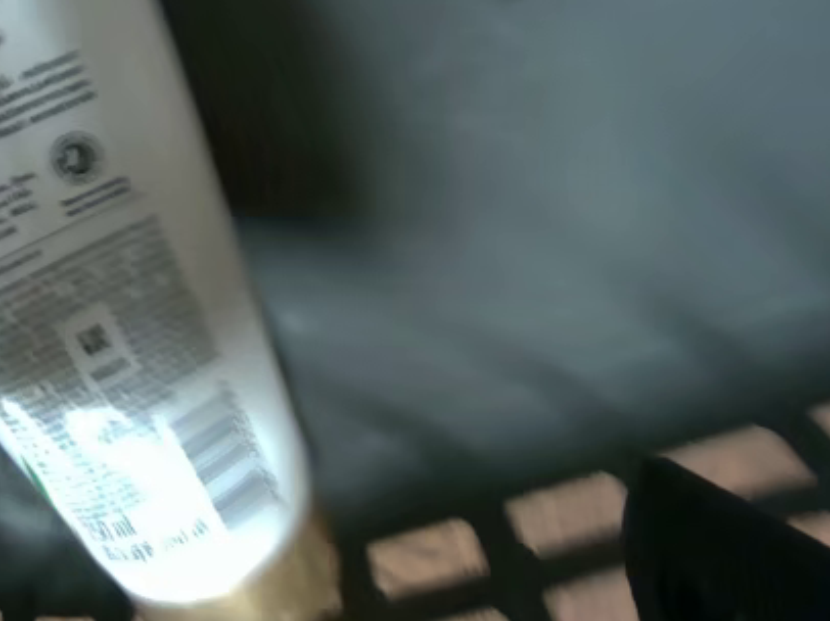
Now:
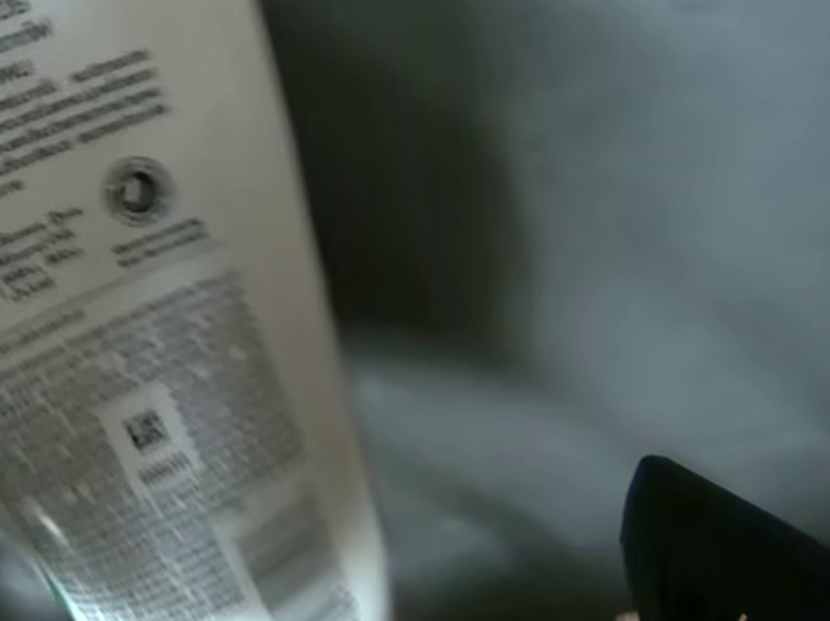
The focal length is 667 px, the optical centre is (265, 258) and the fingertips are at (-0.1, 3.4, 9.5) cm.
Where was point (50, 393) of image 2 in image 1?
[19, 313]
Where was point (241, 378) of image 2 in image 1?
[166, 298]
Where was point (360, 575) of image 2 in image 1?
[272, 447]
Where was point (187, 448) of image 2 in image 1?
[127, 353]
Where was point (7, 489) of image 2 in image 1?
out of view
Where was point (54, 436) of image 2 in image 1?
[24, 346]
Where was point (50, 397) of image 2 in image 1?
[19, 316]
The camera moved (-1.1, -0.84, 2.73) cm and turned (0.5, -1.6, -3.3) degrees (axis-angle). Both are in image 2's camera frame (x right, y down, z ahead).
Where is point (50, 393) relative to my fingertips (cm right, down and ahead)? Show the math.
Match in image 1: (19, 313)
Lens distortion: small
Corrected for the turn = (19, 313) rotated by (-0.5, 1.6, 3.3) degrees = (37, 305)
Disparity in y = 305 - 393 = -88 px
Pixels from centre = 305 - 258 = 47 px
Depth = (focal length * move down - pixels from centre * move ahead) / disparity = (667 * (-0.84) - 47 * 2.73) / (-88) = (-560.28 - 128.31) / (-88) = -688.59 / (-88) = 7.8 cm
Right of the camera = (x - centre x) * depth / focal length = (50 - 265) * 7.8 / 667 = -2.5 cm
Down from the camera = (y - centre y) * depth / focal length = (393 - 258) * 7.8 / 667 = 1.6 cm
Offset = (right, down, depth) - fingertips = (-2.5, 1.6, 7.8) - (-0.1, 3.4, 9.5) = (-2.4, -1.8, -1.7) cm
Would the fingertips close on that exact spot? no
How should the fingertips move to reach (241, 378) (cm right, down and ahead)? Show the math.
Match in image 1: (166, 298)
Lens distortion: small
Corrected for the turn = (166, 298) rotated by (-0.5, 1.6, 3.3) degrees = (183, 298)
Disparity in y = 298 - 378 = -80 px
Pixels from centre = 298 - 258 = 40 px
Depth = (focal length * move down - pixels from centre * move ahead) / disparity = (667 * (-0.84) - 40 * 2.73) / (-80) = (-560.28 - 109.2) / (-80) = -669.48 / (-80) = 8.4 cm
Right of the camera = (x - centre x) * depth / focal length = (241 - 265) * 8.4 / 667 = -0.3 cm
Down from the camera = (y - centre y) * depth / focal length = (378 - 258) * 8.4 / 667 = 1.5 cm
Offset = (right, down, depth) - fingertips = (-0.3, 1.5, 8.4) - (-0.1, 3.4, 9.5) = (-0.2, -1.9, -1.1) cm
Would the fingertips close on that exact spot? no
